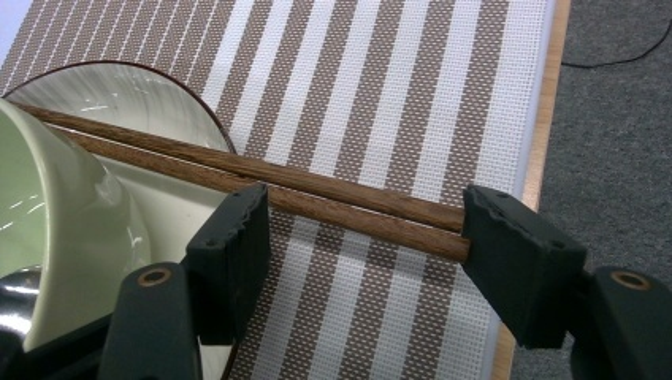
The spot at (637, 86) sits 73.4 centimetres from the camera.
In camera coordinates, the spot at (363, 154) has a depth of 14.9 centimetres.
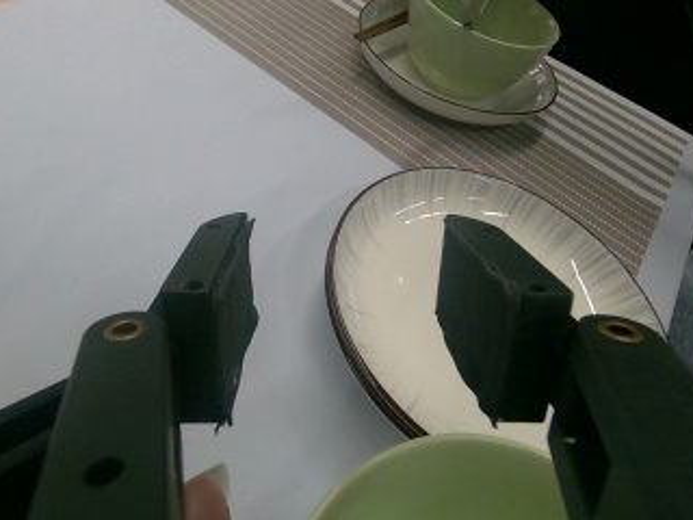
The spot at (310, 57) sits 39.5 centimetres from the camera.
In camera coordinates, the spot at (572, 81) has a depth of 50.3 centimetres.
